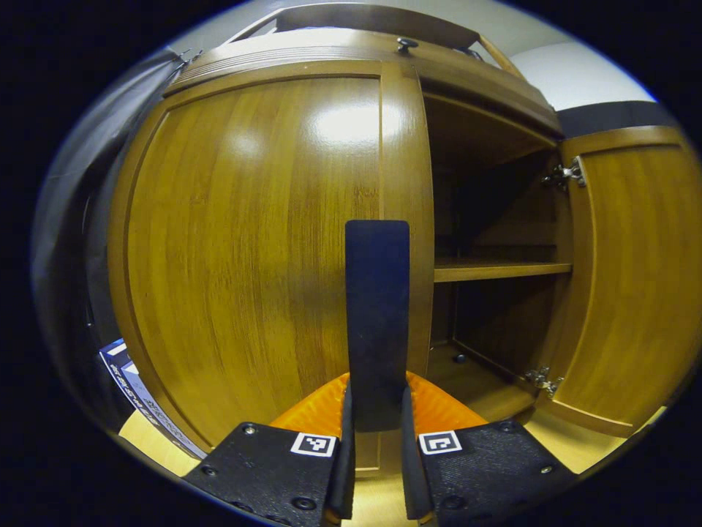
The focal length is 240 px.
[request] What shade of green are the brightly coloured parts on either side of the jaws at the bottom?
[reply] The brightly coloured parts beside the jaws are orange, not green.
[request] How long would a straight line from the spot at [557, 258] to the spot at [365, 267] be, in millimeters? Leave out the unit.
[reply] 324
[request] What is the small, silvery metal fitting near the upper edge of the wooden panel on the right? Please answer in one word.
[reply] Hinge
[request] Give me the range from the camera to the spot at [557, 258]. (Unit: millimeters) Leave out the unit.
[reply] 242
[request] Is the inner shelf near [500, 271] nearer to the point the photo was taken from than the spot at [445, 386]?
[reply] yes
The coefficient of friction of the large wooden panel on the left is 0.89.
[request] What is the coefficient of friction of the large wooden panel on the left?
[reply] The coefficient of friction of the large wooden panel on the left is 0.89.
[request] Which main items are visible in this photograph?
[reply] Wooden cabinet, gripper, dark flat strip, black sheeting
